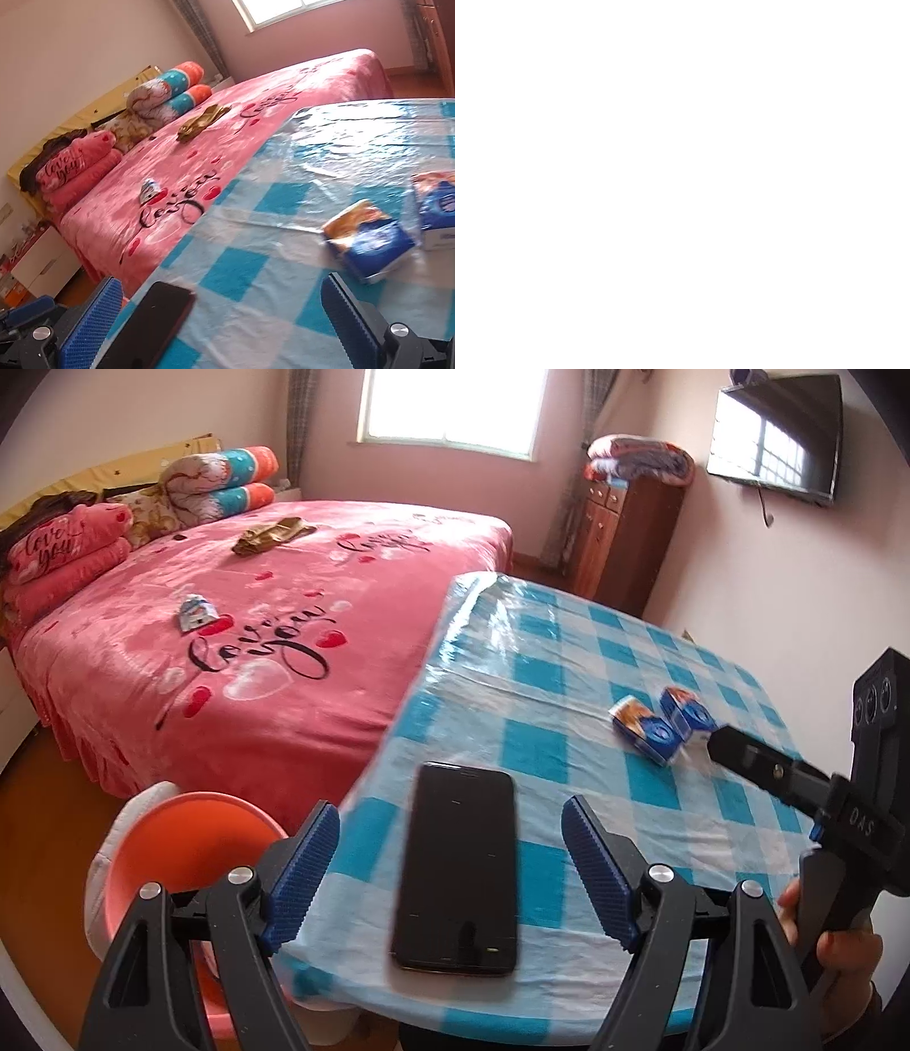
(1) How much distance lies between the small blue-and-white wrapper at column 150, row 189 and point column 275, row 304, point to point?
Solution: 75.6 cm.
(2) How much distance lies between the crumpled gold-brown wrapper at column 204, row 120 and the black phone at column 147, row 340, point to point?
Solution: 118.5 cm.
(3) How much distance lies between point column 17, row 128 and point column 150, row 96, point to point?
Solution: 123.3 cm.
